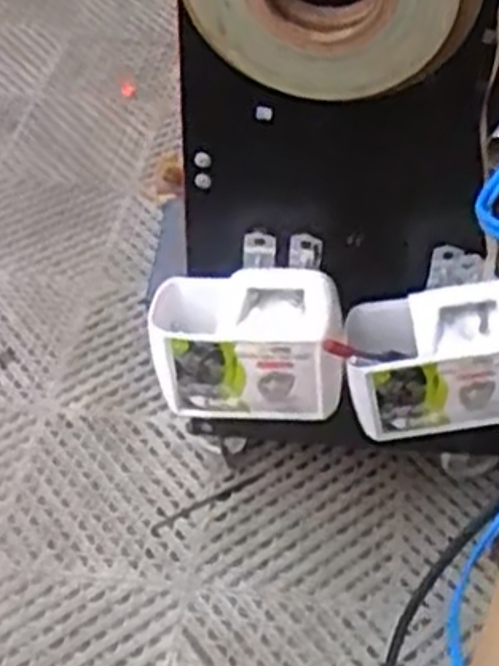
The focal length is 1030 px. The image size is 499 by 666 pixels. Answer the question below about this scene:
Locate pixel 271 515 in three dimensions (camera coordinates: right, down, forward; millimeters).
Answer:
(24, 184, 1058)

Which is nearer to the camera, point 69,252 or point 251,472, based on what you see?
point 251,472

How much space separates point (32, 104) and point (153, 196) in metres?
0.302

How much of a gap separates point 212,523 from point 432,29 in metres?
0.593

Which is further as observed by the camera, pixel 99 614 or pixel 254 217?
pixel 99 614

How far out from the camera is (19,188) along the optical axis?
1425mm

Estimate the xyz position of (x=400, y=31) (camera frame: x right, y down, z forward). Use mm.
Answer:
(94, -188, 623)

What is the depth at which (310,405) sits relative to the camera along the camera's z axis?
843 millimetres

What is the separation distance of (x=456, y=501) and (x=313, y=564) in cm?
16.6

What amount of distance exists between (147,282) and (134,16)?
1.958 ft

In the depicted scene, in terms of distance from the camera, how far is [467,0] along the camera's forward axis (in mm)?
603

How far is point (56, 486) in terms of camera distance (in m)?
1.089

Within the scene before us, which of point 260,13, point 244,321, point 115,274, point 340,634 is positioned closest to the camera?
point 260,13

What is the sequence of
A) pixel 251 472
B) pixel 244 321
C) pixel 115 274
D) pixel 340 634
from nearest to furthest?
pixel 244 321 → pixel 340 634 → pixel 251 472 → pixel 115 274

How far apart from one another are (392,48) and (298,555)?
0.562 metres

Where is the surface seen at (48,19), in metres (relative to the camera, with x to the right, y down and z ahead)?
(-0.329, -0.515, 1.683)

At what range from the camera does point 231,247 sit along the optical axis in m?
0.832

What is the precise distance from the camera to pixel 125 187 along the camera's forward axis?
1.419m

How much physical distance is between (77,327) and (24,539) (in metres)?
0.287

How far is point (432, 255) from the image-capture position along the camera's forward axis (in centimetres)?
81.6

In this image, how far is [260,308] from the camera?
800 mm

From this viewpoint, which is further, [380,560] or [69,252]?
[69,252]

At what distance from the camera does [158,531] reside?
3.444 feet
